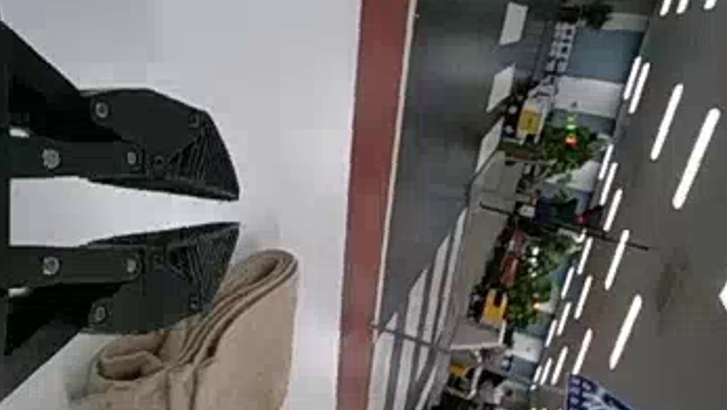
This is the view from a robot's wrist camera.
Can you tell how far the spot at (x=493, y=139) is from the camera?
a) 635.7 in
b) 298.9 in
b)
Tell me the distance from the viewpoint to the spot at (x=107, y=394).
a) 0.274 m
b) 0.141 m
a)
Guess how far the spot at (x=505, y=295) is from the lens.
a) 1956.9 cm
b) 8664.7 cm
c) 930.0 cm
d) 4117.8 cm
c)
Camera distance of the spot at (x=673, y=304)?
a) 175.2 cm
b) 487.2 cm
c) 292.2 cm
b)
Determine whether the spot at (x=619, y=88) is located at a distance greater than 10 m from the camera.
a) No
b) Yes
b)
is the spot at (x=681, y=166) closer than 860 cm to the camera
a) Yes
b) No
a)
